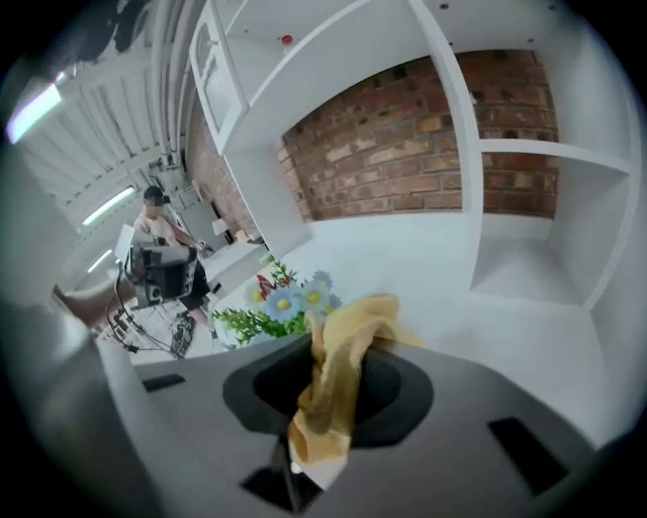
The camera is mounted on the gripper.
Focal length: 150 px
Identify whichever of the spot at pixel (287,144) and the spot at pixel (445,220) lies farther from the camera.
The spot at pixel (287,144).
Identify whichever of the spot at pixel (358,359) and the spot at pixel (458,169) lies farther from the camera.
The spot at pixel (458,169).
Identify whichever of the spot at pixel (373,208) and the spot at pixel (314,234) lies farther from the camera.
The spot at pixel (314,234).
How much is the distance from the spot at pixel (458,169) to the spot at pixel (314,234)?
652 mm.
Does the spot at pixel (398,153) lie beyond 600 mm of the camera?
No.
